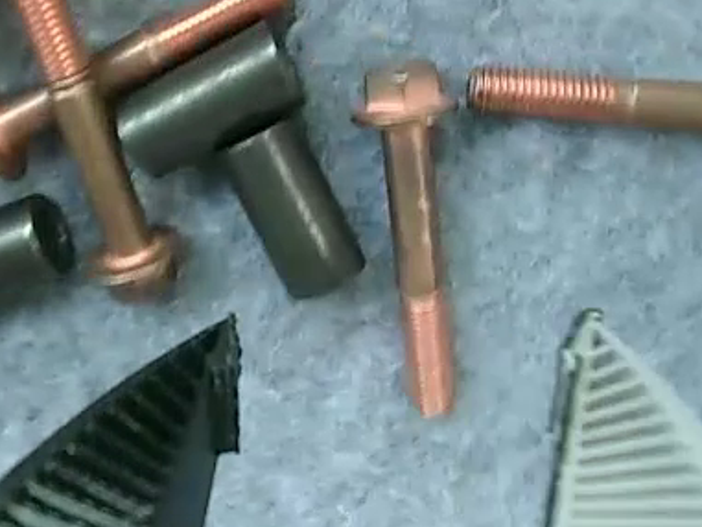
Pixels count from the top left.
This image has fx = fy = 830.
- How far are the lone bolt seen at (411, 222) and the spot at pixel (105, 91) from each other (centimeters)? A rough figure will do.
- About 6 cm, straight-line.
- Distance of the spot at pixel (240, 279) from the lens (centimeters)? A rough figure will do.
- It's 18 cm away.
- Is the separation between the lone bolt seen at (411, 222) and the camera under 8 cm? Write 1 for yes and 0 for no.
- 0
